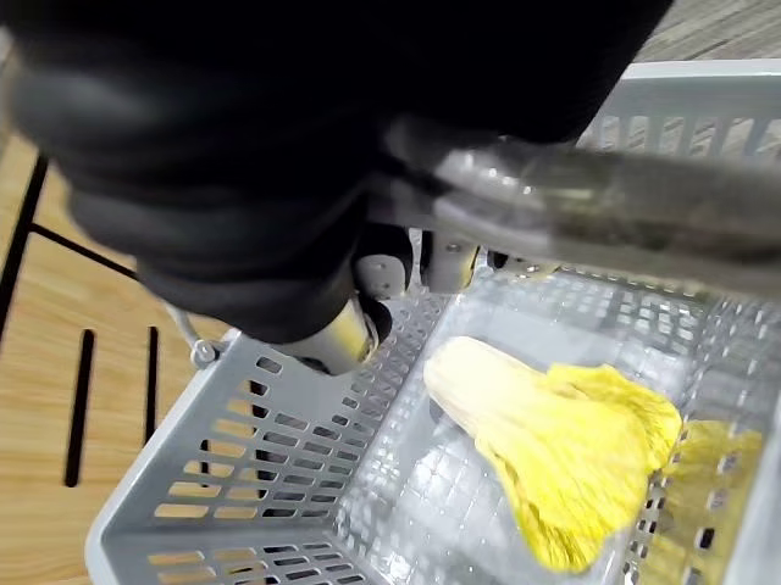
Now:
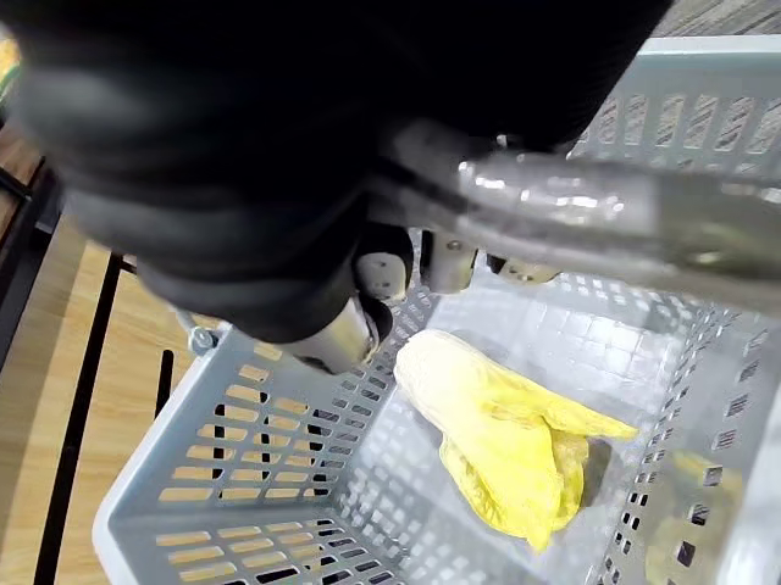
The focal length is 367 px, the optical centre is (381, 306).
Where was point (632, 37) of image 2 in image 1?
on the gripper
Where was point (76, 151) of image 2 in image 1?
on the gripper
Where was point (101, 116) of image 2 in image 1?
on the gripper
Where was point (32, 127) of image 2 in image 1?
on the gripper
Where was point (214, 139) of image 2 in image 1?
on the gripper
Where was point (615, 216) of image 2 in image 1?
moved
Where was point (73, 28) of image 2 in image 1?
on the gripper
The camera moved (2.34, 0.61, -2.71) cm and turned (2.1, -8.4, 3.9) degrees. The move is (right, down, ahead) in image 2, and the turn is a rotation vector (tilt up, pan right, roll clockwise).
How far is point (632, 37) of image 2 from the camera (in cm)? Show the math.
Same point in image 1: it moves with the camera, so can't triangulate
Estimated depth: about 5.8 cm
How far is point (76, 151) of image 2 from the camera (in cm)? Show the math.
Same point in image 1: it moves with the camera, so can't triangulate
Estimated depth: about 4.5 cm
